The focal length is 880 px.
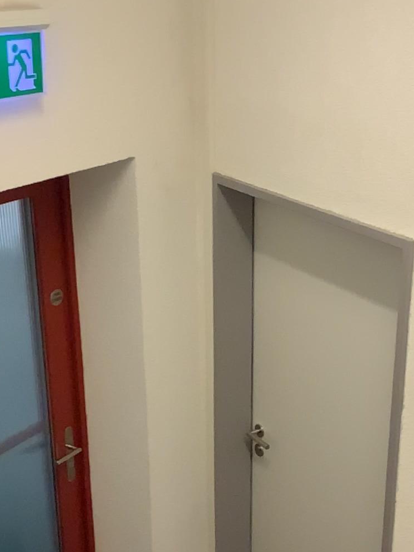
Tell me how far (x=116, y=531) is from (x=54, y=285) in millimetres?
996

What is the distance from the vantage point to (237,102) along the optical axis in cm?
283

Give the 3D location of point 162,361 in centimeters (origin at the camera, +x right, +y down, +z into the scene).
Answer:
(-16, 30, 317)

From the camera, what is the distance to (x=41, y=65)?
2432mm

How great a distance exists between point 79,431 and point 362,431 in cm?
111

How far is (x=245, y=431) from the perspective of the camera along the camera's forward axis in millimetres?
3444

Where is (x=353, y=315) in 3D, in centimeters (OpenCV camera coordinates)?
(46, 12, 274)

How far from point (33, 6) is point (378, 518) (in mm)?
1830

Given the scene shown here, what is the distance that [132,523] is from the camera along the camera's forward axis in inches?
131

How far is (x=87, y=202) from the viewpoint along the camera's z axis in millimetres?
3060

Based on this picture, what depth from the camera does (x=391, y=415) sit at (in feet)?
8.66

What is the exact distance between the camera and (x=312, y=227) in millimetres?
2856

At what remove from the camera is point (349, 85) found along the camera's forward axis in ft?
7.81

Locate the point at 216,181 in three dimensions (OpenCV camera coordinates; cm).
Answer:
(3, -33, 310)

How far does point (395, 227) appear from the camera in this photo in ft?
7.61
